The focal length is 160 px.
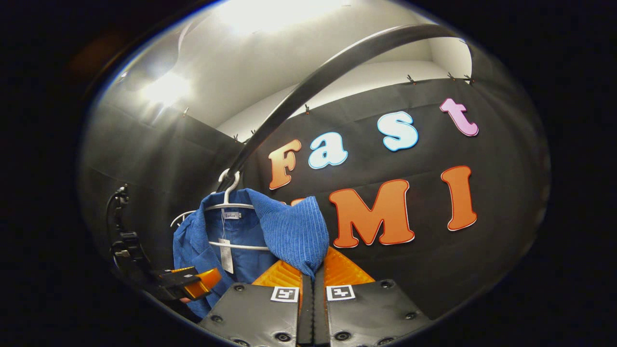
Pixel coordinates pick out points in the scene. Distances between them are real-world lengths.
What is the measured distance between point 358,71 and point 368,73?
14.8cm

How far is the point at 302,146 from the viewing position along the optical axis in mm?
946

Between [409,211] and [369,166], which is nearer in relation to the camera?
[409,211]

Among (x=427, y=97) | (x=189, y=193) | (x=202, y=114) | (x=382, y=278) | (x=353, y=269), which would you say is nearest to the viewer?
(x=353, y=269)

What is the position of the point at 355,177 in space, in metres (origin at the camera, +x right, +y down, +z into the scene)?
(0.210, 0.004, 0.702)

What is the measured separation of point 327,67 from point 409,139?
2.290ft

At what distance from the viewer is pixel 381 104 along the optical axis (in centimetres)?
72.9

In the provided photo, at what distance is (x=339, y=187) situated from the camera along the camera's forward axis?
732mm

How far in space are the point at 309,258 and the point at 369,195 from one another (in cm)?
60.0

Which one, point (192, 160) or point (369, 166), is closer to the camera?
point (369, 166)

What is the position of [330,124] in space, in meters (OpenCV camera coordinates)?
(0.125, -0.365, 0.883)

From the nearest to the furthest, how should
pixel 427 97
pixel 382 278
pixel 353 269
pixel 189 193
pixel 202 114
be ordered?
pixel 353 269 → pixel 382 278 → pixel 427 97 → pixel 189 193 → pixel 202 114

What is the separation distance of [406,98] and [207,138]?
1.440m

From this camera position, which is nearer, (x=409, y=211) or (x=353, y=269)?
(x=353, y=269)

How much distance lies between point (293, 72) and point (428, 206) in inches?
85.94

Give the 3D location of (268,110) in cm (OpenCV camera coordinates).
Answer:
(-55.3, -98.8, 180.2)

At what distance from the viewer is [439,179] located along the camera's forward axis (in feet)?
1.570

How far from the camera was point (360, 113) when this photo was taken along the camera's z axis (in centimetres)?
79.1

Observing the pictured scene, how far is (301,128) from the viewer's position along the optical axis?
1.012 m

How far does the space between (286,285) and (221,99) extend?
2613mm

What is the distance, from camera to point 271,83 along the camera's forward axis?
69.42 inches

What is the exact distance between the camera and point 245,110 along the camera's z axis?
7.191 feet

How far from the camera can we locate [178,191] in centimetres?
79.4
